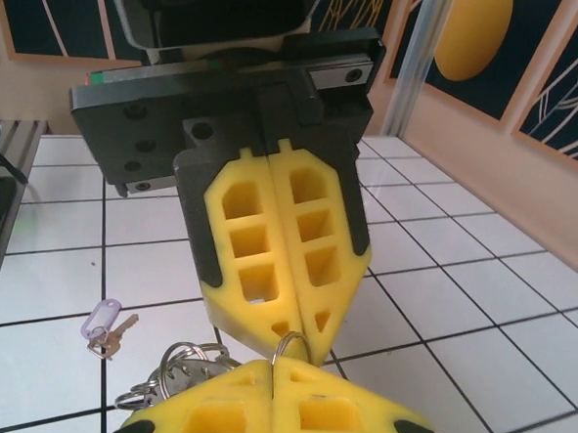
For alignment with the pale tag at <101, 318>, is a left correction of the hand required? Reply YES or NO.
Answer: YES
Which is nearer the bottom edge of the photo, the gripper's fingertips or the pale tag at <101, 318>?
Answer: the gripper's fingertips
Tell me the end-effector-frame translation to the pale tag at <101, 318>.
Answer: left by 15.4 centimetres, then down by 15.2 centimetres, then forward by 21.7 centimetres
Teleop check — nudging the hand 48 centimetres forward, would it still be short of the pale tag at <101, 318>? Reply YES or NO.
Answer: NO
